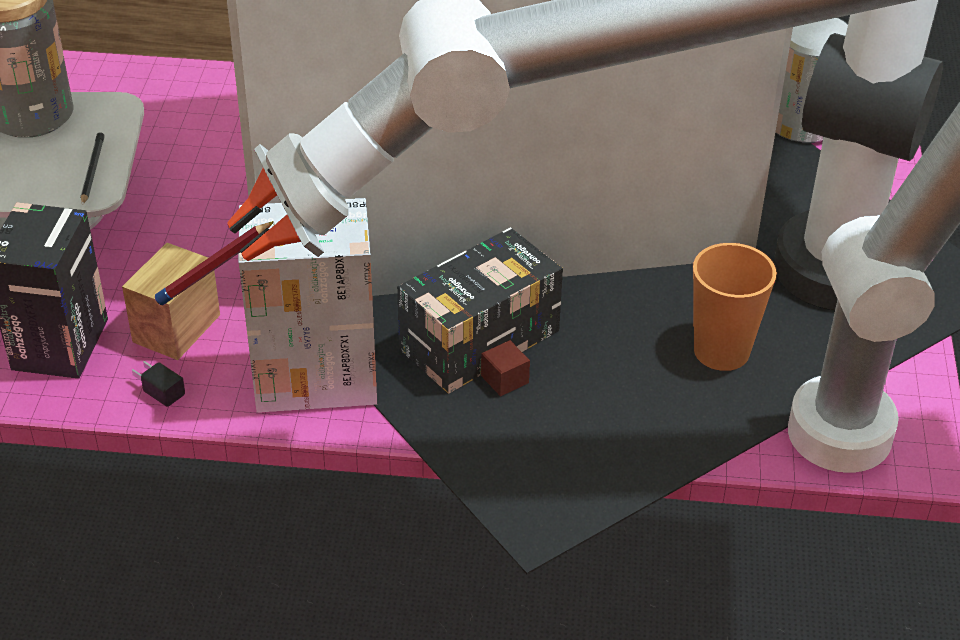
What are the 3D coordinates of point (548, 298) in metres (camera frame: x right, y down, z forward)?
(0.058, -0.018, 1.372)

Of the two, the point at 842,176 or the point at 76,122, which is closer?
the point at 842,176

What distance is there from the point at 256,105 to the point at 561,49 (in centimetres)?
34.1

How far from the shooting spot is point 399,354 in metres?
1.388

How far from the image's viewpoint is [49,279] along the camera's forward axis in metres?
1.289

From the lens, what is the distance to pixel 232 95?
1.668 metres

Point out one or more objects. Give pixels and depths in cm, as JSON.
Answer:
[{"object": "block", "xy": [178, 315], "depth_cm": 135.9}, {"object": "cup", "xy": [729, 314], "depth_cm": 132.3}]

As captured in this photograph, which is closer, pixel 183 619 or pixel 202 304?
pixel 202 304

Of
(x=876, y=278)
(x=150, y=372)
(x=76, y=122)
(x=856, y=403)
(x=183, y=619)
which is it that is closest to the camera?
(x=876, y=278)

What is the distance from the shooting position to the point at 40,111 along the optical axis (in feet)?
4.845

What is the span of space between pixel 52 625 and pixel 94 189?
102.6 centimetres

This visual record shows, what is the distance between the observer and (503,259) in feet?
4.485

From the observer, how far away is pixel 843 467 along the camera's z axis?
1.286 m

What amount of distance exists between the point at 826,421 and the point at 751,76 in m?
0.294

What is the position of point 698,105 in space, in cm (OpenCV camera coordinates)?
(18.4, -18.0, 135.6)

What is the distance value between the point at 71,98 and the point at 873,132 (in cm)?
73.4

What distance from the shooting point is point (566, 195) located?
1400 mm

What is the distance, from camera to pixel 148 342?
1.387 metres
